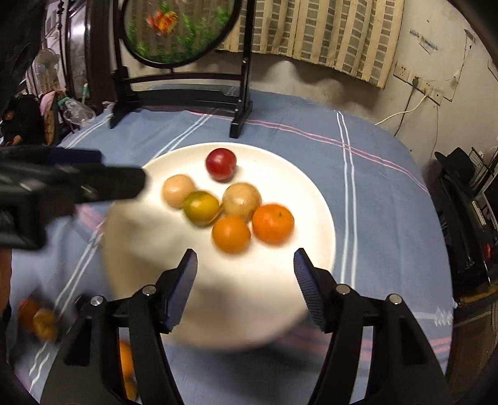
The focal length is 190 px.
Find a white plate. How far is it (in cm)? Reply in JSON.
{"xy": [246, 298], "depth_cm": 16.5}
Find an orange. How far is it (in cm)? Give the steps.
Pixel: (272, 220)
Opposite edges: (252, 224), (293, 224)
Span in the image = 293 - 252 = 41 px
Actual span ≈ 4.2 cm
Depth = focal length × actual span / span in the image = 190 × 4.2 / 41 = 19.5 cm
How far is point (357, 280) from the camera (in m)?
0.175
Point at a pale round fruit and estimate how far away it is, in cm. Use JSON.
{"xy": [179, 186], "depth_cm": 21.0}
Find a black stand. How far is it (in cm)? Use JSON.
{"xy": [130, 100], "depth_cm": 39.4}
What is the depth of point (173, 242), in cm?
19.8
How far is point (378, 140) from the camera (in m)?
0.359
